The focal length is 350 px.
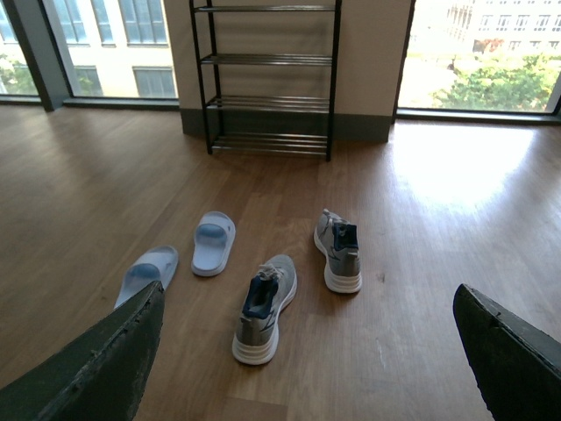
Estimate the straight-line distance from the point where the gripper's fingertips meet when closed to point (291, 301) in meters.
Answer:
0.71

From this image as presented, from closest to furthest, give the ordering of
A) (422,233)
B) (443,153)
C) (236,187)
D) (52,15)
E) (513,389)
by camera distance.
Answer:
(513,389), (422,233), (236,187), (443,153), (52,15)

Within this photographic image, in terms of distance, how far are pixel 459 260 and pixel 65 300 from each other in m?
0.97

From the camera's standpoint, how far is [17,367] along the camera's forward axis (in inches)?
25.96

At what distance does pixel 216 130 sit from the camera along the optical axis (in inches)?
65.64

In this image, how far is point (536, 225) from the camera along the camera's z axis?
1036 millimetres

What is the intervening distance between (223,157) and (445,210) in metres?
0.89

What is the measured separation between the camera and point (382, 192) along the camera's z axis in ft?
3.99

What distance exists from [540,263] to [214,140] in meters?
1.33

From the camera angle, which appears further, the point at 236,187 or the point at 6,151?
the point at 6,151

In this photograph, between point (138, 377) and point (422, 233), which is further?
point (422, 233)

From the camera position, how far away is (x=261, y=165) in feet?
4.64

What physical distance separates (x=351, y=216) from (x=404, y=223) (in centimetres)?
16.0

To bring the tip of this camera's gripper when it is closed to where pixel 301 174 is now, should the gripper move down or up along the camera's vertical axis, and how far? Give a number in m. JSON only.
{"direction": "up", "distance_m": 0.178}

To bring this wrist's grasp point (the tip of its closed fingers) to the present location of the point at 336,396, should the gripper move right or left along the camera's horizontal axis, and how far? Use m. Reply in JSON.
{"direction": "right", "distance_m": 0.091}

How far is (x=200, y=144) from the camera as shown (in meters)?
1.61

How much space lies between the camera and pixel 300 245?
3.152ft

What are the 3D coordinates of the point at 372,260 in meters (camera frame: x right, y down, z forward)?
(0.240, 0.118, 0.908)

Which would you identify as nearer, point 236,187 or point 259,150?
point 236,187

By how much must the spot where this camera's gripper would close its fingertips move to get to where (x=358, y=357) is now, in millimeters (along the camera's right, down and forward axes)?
(145, 256, 578)

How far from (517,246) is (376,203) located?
16.20 inches

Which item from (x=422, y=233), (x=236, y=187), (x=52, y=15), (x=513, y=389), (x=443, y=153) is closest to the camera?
(x=513, y=389)

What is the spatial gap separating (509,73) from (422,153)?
0.80 metres

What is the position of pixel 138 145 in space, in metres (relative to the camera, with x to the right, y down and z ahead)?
(-0.657, -0.320, 1.604)

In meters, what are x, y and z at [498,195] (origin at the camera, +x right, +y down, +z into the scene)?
(0.755, -0.067, 1.201)

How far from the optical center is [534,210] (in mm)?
1110

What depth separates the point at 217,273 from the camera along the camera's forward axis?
33.95 inches
